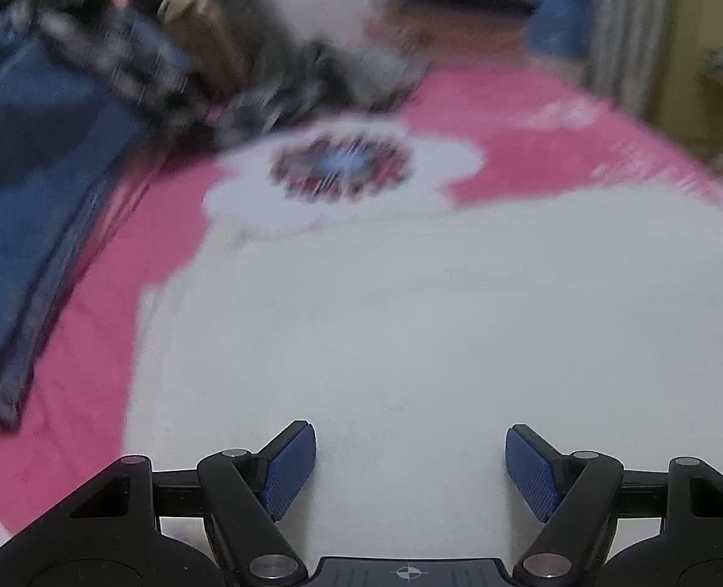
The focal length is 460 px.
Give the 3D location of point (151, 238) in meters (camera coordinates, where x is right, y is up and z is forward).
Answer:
(-0.161, 0.043, 0.329)

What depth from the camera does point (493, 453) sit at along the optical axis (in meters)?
0.167

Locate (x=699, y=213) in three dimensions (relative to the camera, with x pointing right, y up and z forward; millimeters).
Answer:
(272, 71, 300)

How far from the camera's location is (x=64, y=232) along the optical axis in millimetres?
283

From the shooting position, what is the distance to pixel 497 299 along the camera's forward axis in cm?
23.5

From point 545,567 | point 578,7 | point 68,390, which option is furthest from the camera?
point 578,7

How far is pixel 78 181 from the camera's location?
0.306 metres

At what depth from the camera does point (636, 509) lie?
8.0 centimetres

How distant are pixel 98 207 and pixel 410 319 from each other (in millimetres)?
264

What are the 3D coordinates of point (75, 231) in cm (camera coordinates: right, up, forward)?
(-21.1, 4.8, 29.2)

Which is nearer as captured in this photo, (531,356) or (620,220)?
(531,356)

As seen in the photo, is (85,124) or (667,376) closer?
(667,376)

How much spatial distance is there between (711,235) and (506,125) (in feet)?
0.883

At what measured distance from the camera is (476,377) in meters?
0.196

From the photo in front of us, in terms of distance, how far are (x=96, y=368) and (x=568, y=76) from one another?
1833mm

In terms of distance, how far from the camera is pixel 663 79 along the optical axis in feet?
4.729

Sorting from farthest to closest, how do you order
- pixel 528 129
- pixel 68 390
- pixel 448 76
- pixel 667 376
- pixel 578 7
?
pixel 578 7
pixel 448 76
pixel 528 129
pixel 68 390
pixel 667 376

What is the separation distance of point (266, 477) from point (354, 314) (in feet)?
0.438

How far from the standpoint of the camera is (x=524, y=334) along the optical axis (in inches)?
8.47

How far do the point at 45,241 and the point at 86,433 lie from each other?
0.150m

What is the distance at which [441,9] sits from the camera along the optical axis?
609mm

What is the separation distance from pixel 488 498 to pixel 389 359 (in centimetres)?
7.7

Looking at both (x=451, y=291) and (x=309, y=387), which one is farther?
(x=451, y=291)
